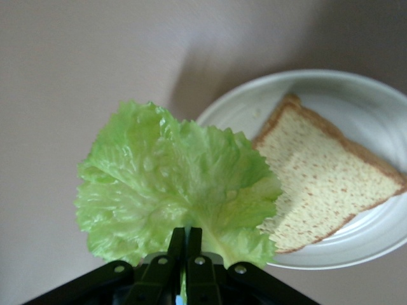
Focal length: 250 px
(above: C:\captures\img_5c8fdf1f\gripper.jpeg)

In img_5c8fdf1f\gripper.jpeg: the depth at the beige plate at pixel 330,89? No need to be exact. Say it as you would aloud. Seventeen centimetres
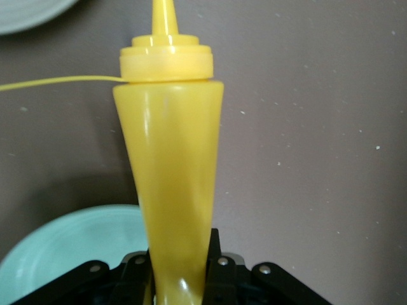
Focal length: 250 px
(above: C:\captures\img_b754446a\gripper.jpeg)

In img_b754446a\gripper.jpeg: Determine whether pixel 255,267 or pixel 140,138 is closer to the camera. Pixel 140,138
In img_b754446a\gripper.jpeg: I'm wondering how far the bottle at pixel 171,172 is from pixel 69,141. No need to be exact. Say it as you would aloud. Fifteen centimetres
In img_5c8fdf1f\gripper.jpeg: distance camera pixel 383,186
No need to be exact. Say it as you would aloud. Nineteen centimetres
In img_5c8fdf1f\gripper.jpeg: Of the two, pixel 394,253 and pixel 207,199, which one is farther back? Pixel 394,253
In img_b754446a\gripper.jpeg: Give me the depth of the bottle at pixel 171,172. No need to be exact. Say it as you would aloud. Nine centimetres
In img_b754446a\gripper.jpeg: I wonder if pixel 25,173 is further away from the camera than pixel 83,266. Yes
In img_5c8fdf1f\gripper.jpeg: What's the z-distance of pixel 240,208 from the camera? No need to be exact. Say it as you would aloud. Fifteen centimetres
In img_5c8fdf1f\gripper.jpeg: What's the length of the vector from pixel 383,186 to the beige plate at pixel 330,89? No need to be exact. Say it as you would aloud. Nine centimetres
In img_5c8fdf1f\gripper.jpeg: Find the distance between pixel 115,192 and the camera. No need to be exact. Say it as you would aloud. Fifteen centimetres
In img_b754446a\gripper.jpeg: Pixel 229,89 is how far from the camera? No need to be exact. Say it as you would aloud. Twenty-two centimetres
